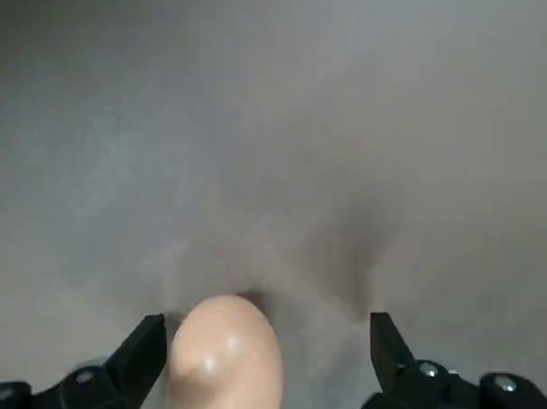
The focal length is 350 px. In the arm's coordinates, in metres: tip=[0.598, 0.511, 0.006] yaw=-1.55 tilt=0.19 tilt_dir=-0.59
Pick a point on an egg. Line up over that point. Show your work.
Egg: at (226, 366)
Going straight down, the gripper lands at: (270, 316)
Error right in the image ≈ -0.017 m
Error up in the image ≈ -0.005 m
Image right, in the arm's axes = (cos(yaw), sin(yaw)) = (cos(-1.55), sin(-1.55)) = (0.021, -1.000)
Image up, in the arm's axes = (-sin(yaw), cos(yaw)) = (1.000, 0.021)
Move = error right · image right + error up · image up = -0.017 · (0.021, -1.000) + (-0.005) · (1.000, 0.021) = (-0.005, 0.017) m
Target = tip + move = (0.598, 0.511) + (-0.005, 0.017) = (0.593, 0.528) m
Length of the move = √((-0.005)² + 0.017²) = 0.018 m
Lined up already (within 0.02 m)? 0.018 < 0.02, so yes
